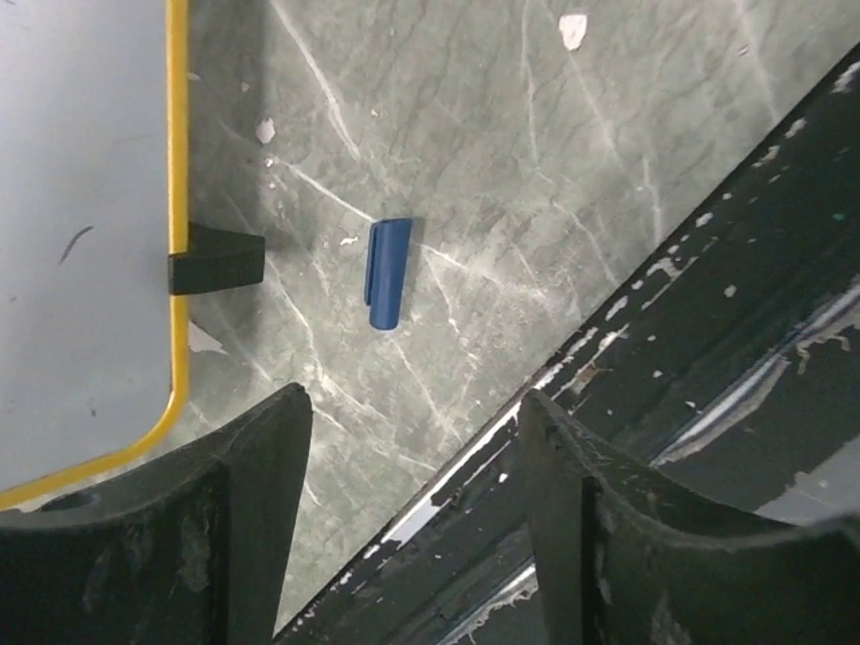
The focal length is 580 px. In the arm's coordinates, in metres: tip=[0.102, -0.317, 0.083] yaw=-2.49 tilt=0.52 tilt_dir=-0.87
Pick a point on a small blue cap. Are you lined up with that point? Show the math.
Small blue cap: pixel (390, 234)
Going straight down, the gripper lands at: (428, 299)
Offset right in the image ≈ -0.014 m
Offset up in the image ≈ 0.027 m
Image right, in the arm's axes = (cos(yaw), sin(yaw)) = (cos(-2.49), sin(-2.49)) = (-0.795, -0.606)
Image up, in the arm's axes = (-sin(yaw), cos(yaw)) = (0.606, -0.795)
Move = offset right × image right + offset up × image up = -0.014 × (-0.795, -0.606) + 0.027 × (0.606, -0.795) = (0.027, -0.013) m
Target = tip + move = (0.102, -0.317) + (0.027, -0.013) = (0.129, -0.330) m
Length of the move = √(0.027² + (-0.013)²) = 0.030 m
Lined up (within 0.02 m)? 0.030 ≥ 0.02, so no
